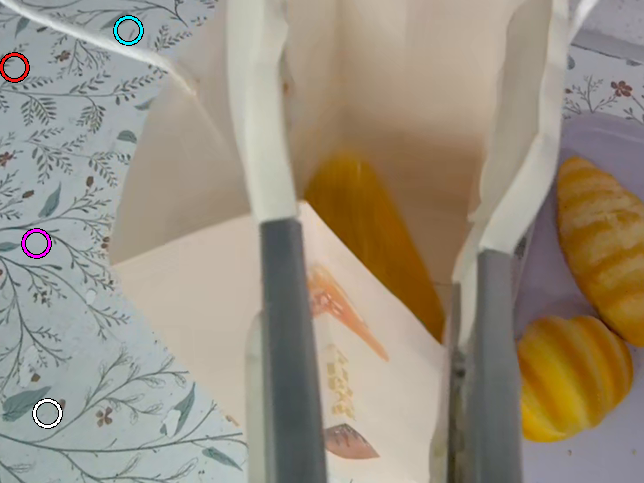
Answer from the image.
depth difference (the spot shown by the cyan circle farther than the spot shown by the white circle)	16.3 cm.
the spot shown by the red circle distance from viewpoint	60.2 cm.
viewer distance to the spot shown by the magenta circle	50.7 cm.
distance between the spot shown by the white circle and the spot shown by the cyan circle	34.7 cm.
